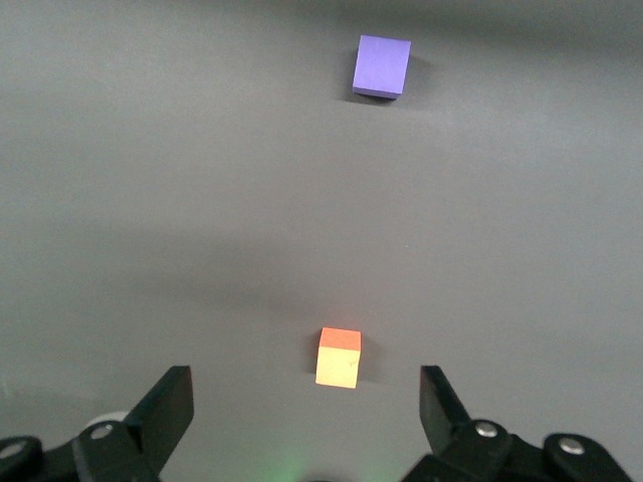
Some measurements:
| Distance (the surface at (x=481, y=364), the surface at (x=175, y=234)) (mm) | 524 |
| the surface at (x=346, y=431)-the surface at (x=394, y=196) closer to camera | surface at (x=394, y=196) |
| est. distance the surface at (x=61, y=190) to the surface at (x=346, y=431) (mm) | 607 |
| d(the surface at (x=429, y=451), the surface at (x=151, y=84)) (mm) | 731 |
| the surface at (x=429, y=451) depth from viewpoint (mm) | 659 |
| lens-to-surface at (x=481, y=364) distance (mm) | 614 |
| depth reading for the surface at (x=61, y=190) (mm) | 601 |
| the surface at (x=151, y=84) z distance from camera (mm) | 554 |
